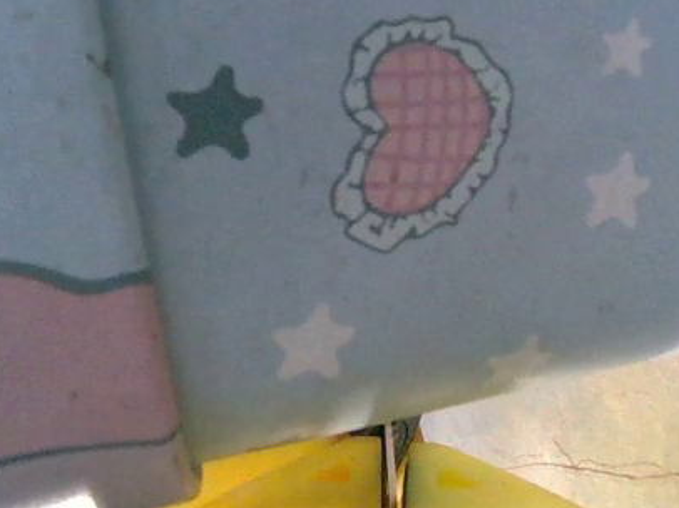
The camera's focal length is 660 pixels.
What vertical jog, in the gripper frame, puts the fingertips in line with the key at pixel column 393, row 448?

0.9 centimeters up.

